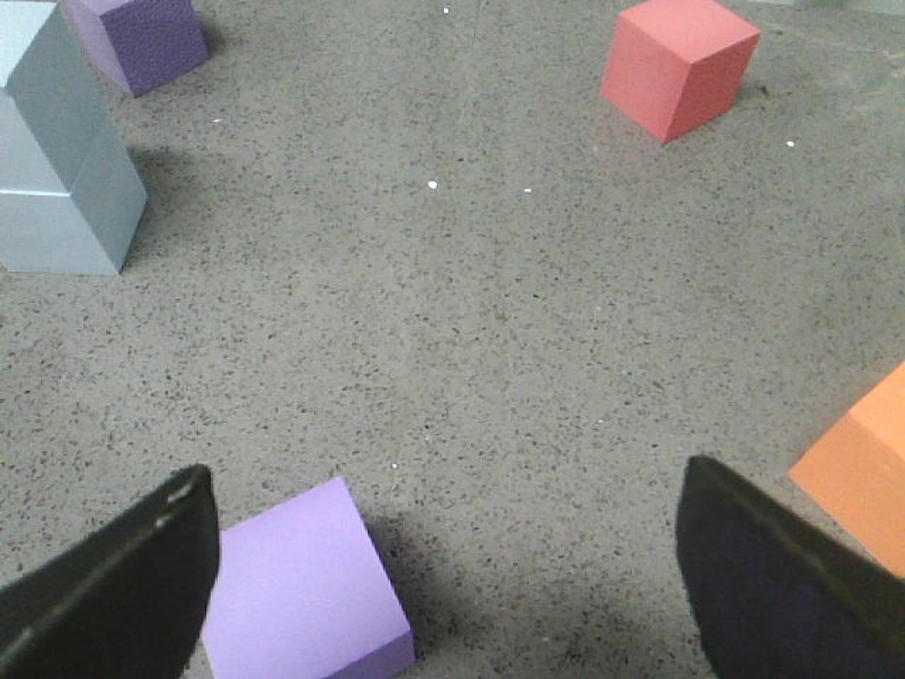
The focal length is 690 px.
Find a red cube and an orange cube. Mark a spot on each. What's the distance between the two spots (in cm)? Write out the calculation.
Red cube: at (680, 55), depth ~ 40.9 cm
Orange cube: at (853, 470), depth ~ 28.8 cm
Gap across the image ~ 21.8 cm
Depth gap = 40.9 - 28.8 = 12.1 cm
Straight-line distance = sqrt(gap across the image**2 + depth gap**2) = sqrt(21.8**2 + 12.1**2) = 24.9 cm
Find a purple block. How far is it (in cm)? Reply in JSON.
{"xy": [306, 607], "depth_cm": 23.0}
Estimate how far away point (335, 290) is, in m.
0.379
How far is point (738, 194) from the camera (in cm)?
42.8
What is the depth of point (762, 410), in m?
0.343
